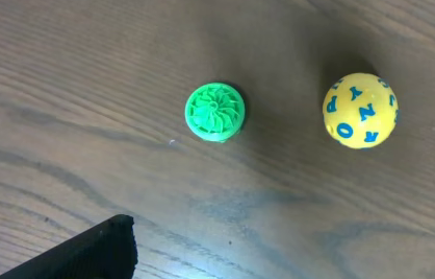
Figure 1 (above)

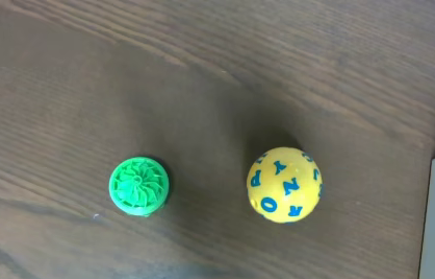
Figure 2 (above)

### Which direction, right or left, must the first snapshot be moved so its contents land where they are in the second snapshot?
Left.

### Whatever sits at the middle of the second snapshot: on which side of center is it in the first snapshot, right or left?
Right.

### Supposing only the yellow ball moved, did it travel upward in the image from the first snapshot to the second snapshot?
No.

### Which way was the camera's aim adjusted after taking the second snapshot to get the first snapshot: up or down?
Down.

